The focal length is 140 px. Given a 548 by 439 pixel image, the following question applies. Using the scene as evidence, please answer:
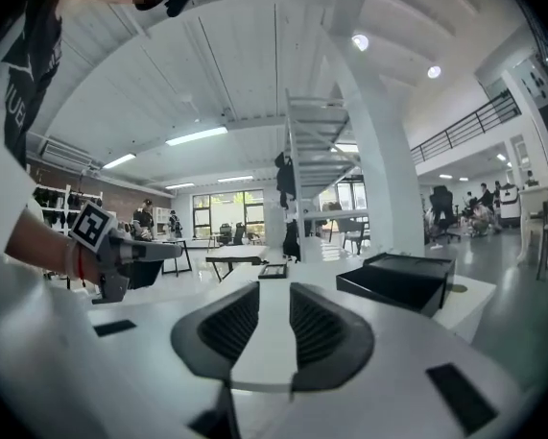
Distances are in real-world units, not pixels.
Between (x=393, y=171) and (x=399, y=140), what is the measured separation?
227 millimetres

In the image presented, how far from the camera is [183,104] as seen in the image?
166.5cm

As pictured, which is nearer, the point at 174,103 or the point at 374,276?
the point at 374,276

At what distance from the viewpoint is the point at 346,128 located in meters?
1.152

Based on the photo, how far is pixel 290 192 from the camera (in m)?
0.921

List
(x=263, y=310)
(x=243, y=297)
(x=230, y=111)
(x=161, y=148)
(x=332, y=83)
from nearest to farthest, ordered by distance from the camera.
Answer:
(x=243, y=297) < (x=263, y=310) < (x=332, y=83) < (x=230, y=111) < (x=161, y=148)

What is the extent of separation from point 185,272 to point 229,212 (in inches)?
87.54

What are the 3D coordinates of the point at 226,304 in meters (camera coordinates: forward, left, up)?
(0.073, 0.026, -0.048)

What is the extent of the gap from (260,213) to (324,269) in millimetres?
3932

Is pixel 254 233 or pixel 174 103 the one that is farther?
pixel 254 233

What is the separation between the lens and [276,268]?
65.0 cm

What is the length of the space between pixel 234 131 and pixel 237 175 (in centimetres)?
206.5

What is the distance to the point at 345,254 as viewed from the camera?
1370mm

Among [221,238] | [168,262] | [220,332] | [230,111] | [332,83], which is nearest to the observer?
[220,332]

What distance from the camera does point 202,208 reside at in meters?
4.414

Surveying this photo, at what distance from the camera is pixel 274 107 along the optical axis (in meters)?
2.031

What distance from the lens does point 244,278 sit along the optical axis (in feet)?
1.888

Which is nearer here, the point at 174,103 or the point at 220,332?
the point at 220,332

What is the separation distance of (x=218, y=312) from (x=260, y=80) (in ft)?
7.890

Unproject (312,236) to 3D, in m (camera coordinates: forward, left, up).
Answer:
(2.957, -0.802, -0.366)

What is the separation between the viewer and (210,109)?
191.5 cm

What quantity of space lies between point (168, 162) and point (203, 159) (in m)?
1.066

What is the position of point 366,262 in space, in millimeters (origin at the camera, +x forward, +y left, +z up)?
(399, -286, -138)
